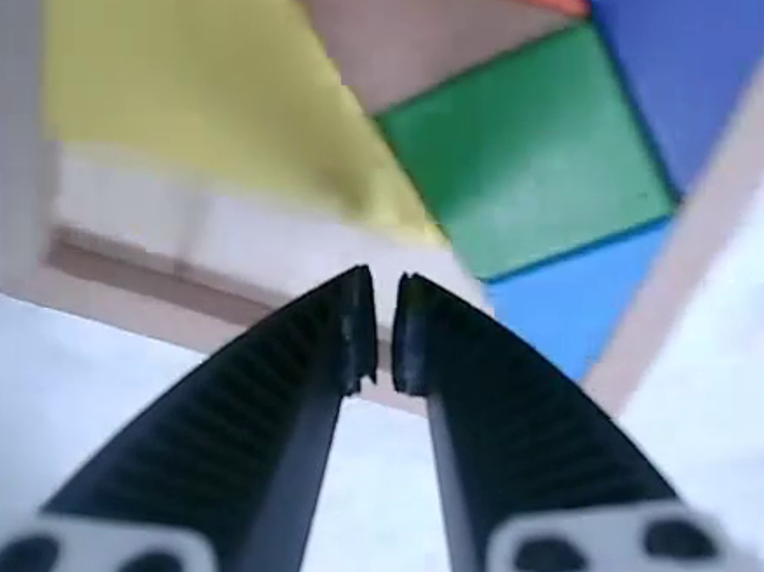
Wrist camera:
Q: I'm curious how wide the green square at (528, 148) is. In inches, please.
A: Roughly 1.5 in.
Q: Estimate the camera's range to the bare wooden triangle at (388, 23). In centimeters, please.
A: Roughly 12.6 cm.
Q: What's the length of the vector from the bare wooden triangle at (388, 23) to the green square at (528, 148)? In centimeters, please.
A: Roughly 3.2 cm.
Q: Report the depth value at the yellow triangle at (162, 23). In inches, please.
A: Roughly 5.1 in.
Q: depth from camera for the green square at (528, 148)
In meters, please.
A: Roughly 0.134 m.
